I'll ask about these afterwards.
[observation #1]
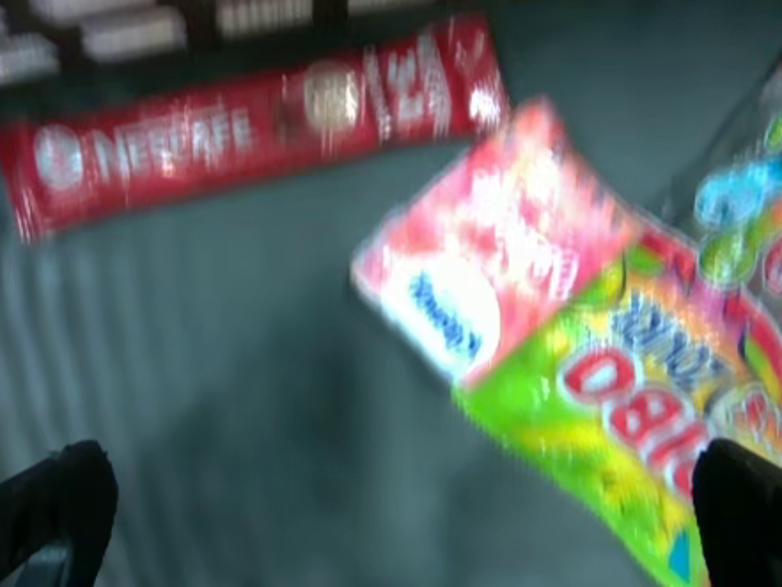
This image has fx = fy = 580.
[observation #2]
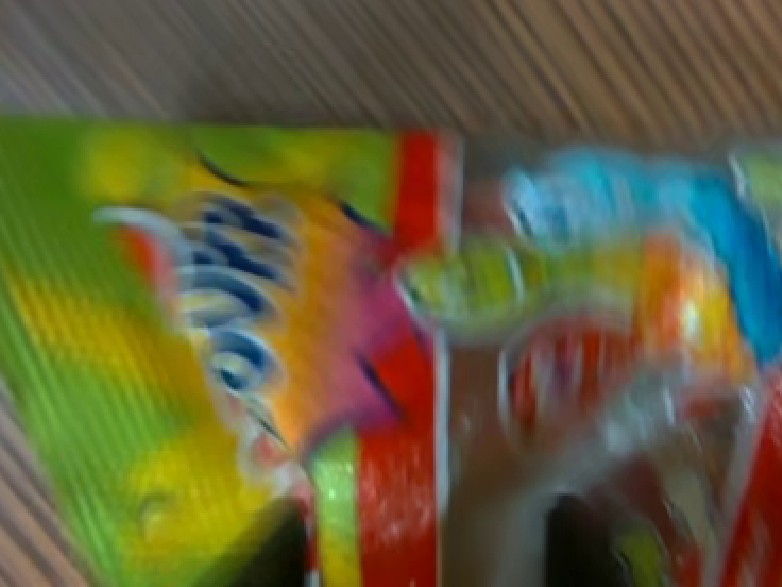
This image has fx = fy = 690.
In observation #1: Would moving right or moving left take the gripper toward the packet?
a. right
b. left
b.
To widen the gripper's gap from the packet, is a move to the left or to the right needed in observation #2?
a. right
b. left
b.
